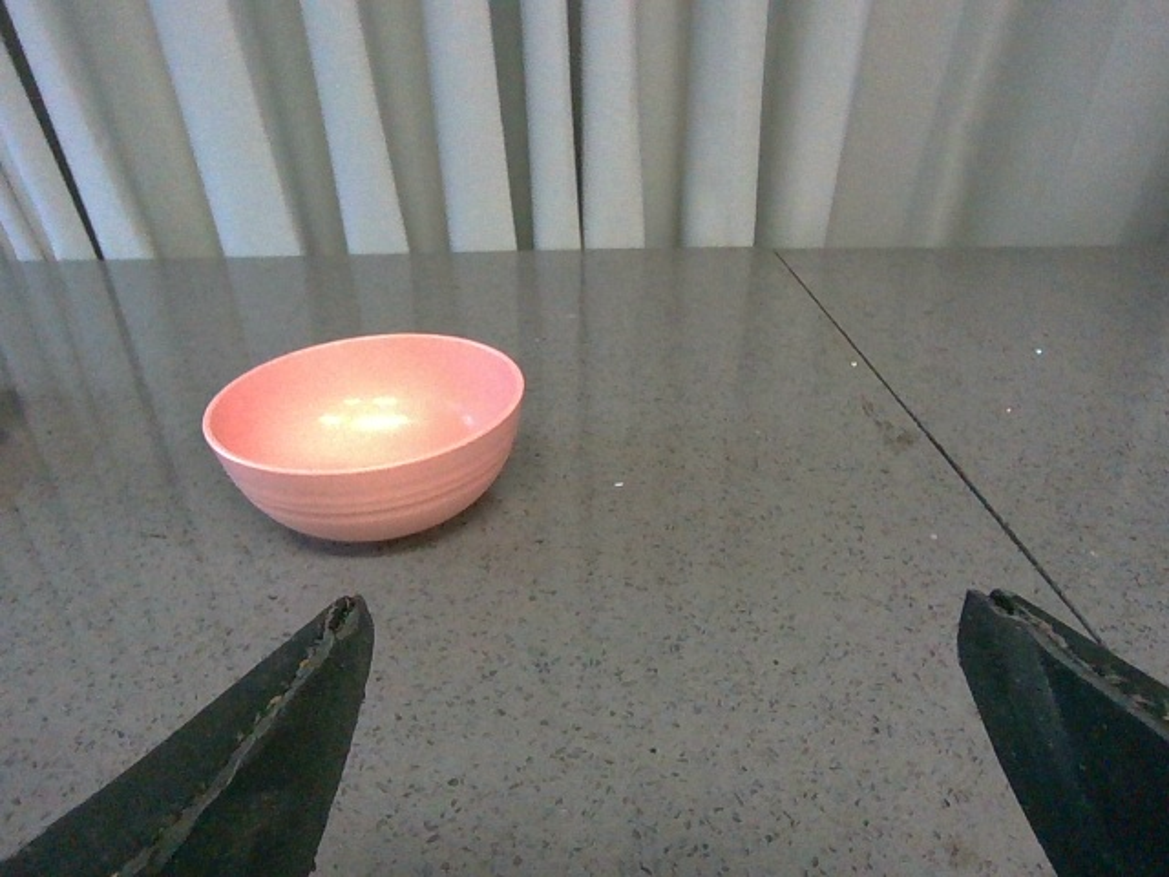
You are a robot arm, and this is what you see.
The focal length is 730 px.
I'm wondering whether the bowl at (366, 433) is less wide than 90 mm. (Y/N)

N

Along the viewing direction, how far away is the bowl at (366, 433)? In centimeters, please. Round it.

~38 cm

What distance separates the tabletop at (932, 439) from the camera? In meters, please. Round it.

~0.39 m

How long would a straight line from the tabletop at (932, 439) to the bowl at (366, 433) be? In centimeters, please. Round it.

~30 cm

